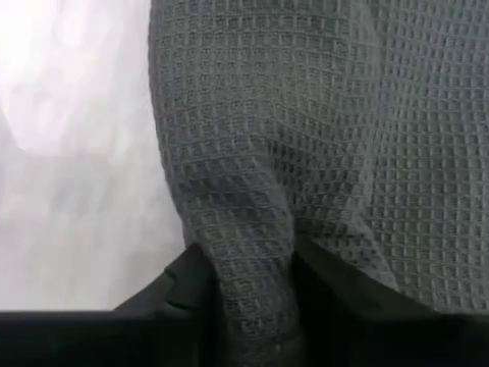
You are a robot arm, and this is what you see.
- What lateral correction lines the TCP up with the cloth located at (247, 270), in cm?
- left: 0.4 cm
- I need to line up with the towel located at (247, 234). How far sideways, in cm?
- left: 0.4 cm
- Tell me the distance between the camera and the towel located at (247, 234).
1: 8.7 cm
2: 4.6 cm
- 1: 8.7 cm
